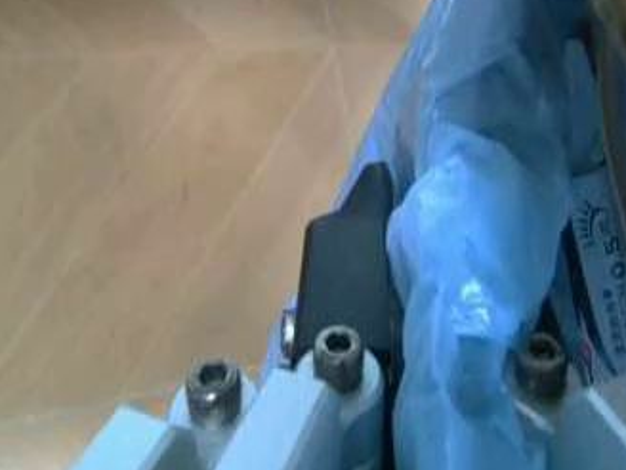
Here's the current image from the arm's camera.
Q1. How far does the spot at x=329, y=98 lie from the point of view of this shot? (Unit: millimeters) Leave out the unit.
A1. 1011

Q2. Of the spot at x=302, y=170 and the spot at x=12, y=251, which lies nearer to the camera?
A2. spot at x=12, y=251

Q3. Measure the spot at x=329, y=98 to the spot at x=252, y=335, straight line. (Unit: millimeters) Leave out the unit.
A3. 326

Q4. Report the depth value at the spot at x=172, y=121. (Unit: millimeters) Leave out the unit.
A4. 913

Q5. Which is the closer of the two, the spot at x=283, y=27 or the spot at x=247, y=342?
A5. spot at x=247, y=342

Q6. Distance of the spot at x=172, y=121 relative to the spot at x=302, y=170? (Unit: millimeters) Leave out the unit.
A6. 202

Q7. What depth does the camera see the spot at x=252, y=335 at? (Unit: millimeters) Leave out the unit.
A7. 871

